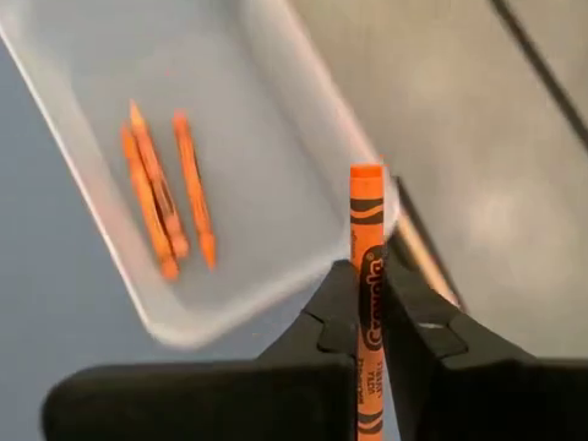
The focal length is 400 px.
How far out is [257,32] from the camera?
24.6 centimetres

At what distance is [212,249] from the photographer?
232mm

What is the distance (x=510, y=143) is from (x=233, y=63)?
1.26 m

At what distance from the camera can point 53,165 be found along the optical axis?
0.23m

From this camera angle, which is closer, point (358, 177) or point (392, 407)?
point (358, 177)

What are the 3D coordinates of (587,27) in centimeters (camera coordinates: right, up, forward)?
(113.7, 74.8, 141.6)

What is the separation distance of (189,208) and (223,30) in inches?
4.82

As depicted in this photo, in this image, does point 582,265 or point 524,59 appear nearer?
point 582,265

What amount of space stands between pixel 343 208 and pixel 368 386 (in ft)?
0.49

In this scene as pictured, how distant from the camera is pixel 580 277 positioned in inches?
46.84

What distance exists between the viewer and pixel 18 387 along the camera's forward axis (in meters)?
0.21

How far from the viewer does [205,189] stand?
24.2 centimetres

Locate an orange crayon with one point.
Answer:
[364, 294]

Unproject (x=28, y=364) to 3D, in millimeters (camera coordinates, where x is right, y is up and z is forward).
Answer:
(-134, -73, 214)

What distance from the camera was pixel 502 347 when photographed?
2.31 inches

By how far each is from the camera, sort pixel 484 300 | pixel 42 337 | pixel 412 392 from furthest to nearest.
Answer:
pixel 484 300 > pixel 42 337 > pixel 412 392

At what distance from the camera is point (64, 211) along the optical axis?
231 mm

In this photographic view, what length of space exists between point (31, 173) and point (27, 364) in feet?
0.33
